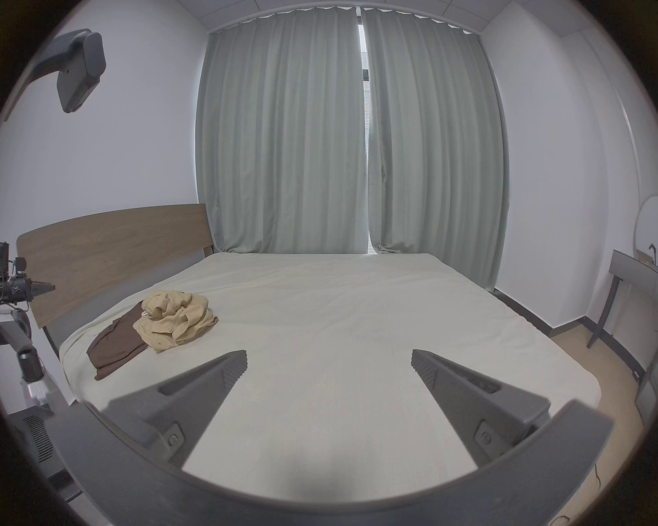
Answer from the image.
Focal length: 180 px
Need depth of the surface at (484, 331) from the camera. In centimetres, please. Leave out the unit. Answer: 45.6
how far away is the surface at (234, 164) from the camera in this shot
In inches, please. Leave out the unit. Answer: 51.0
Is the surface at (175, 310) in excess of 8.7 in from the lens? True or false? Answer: True
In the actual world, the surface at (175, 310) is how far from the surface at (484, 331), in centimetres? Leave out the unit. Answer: 105.0
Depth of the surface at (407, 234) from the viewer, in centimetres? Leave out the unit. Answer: 137.8
